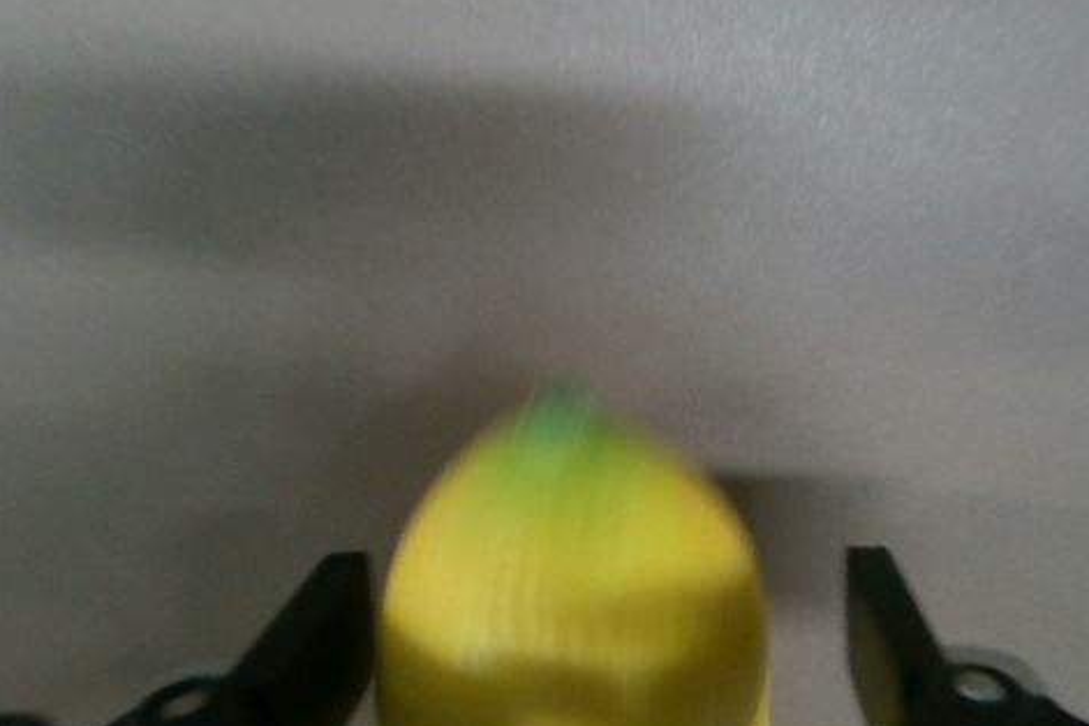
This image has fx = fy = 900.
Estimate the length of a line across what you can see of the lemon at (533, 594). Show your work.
Actual size ≈ 5.6 cm
Edge pixels: (387, 594), (761, 594)
Size in the image = 761 - 387 = 374 px
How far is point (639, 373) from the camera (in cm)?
16.7
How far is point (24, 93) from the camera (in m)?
0.151
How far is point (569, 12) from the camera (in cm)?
15.6
